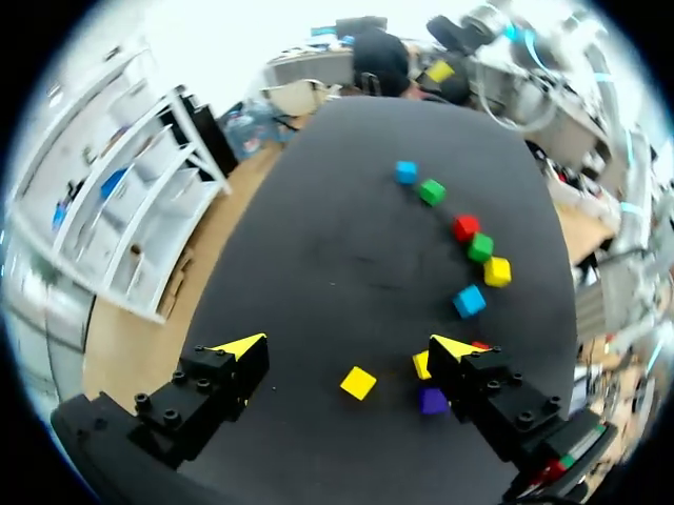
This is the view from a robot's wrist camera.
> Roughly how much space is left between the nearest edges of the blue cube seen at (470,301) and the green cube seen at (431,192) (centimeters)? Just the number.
16.1
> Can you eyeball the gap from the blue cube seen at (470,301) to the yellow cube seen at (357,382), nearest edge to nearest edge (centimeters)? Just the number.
13.8
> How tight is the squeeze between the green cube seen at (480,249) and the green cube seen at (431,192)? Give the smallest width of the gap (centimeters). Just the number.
9.5
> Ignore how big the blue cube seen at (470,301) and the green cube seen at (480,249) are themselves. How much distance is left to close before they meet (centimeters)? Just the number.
5.5
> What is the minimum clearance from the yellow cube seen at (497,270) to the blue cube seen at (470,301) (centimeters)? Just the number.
3.3
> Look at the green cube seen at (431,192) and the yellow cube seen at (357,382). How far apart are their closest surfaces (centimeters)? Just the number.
28.3
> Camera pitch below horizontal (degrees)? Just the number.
59
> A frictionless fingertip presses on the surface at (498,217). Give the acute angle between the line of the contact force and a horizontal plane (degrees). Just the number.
90
